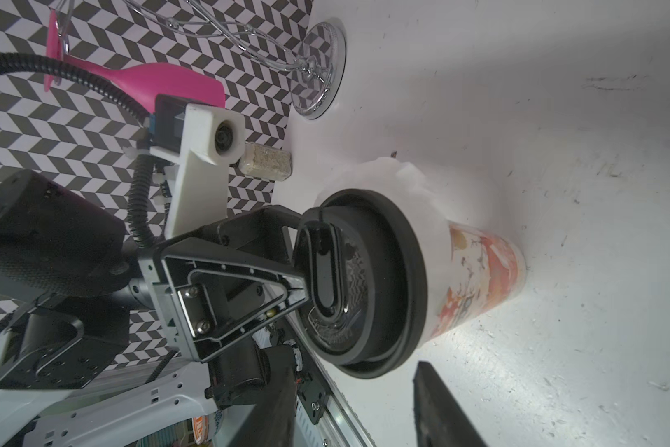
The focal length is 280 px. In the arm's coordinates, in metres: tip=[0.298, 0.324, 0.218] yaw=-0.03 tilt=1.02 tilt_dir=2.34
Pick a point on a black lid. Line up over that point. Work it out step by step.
Black lid: pixel (370, 283)
Where the gripper would land: (329, 376)
Gap right in the picture ≈ 0.003 m
Gap up in the picture ≈ 0.029 m
Picture right, in the arm's axes = (cos(yaw), sin(yaw)) = (cos(-0.03), sin(-0.03)) = (1.000, -0.030)
Picture up, in the arm's axes = (-sin(yaw), cos(yaw)) = (0.030, 1.000)
Move = gap right × picture right + gap up × picture up = 0.003 × (1.000, -0.030) + 0.029 × (0.030, 1.000) = (0.004, 0.029) m
Goal = tip + move = (0.298, 0.324) + (0.004, 0.029) = (0.302, 0.353) m
Distance to move = √(0.004² + 0.029²) = 0.029 m
Lined up already (within 0.02 m)? 0.029 ≥ 0.02, so no
